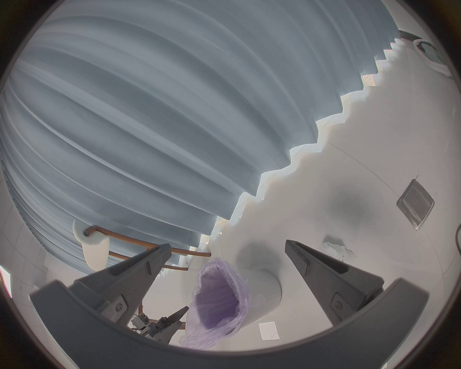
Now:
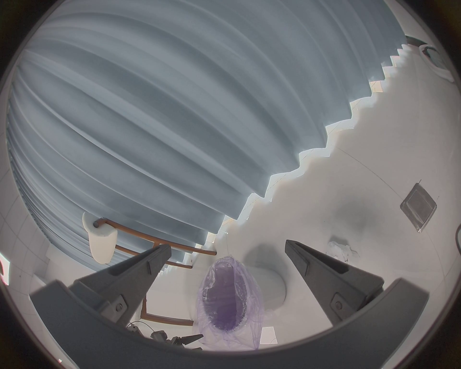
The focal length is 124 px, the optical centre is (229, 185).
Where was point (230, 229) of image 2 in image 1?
[223, 229]
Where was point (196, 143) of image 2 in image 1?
[181, 144]
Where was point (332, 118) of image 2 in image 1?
[323, 112]
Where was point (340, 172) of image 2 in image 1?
[332, 168]
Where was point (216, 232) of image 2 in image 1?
[209, 233]
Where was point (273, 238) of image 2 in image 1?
[266, 238]
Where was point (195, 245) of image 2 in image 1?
[189, 247]
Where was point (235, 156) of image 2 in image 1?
[223, 156]
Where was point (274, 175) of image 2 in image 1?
[265, 173]
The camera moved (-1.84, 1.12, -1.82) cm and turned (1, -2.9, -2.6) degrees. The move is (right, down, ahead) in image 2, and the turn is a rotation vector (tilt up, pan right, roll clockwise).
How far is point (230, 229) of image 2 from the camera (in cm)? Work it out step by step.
Match in image 1: (223, 229)
Lens distortion: small
Without the rotation = (223, 229) rotated by (-1, 2.9, 2.6) degrees = (227, 231)
Shift in x = 227 - 230 = -3 px, too small to triangulate
Depth by eye ≈ 79.9 cm
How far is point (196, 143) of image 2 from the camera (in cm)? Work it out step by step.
Match in image 1: (181, 144)
Lens distortion: small
Without the rotation = (181, 144) rotated by (-1, 2.9, 2.6) degrees = (190, 145)
Shift in x = 190 - 196 = -6 px, too small to triangulate
Depth by eye ≈ 43.7 cm
